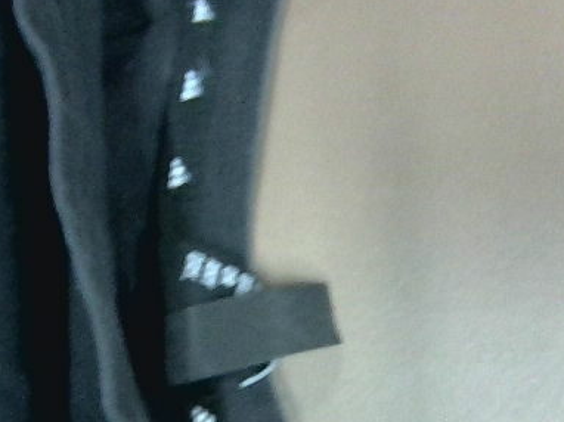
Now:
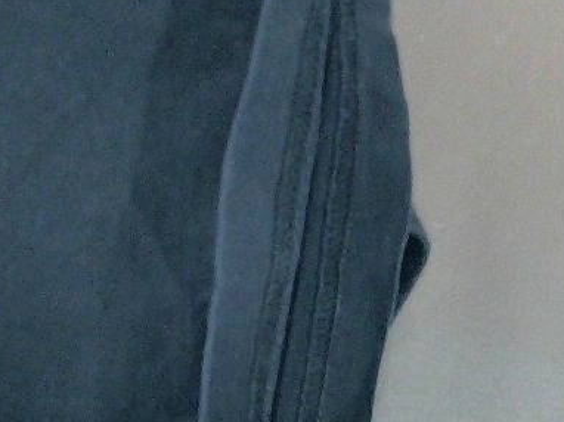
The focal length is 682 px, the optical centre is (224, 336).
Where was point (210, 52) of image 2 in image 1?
out of view
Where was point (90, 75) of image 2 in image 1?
out of view
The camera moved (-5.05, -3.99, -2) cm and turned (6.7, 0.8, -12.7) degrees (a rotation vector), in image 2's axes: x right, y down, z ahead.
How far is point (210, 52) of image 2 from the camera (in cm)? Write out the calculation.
In image 1: out of view, so can't triangulate
Estimated depth ≈ 20.1 cm
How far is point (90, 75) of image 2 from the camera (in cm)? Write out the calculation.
In image 1: out of view, so can't triangulate
Estimated depth ≈ 19.4 cm
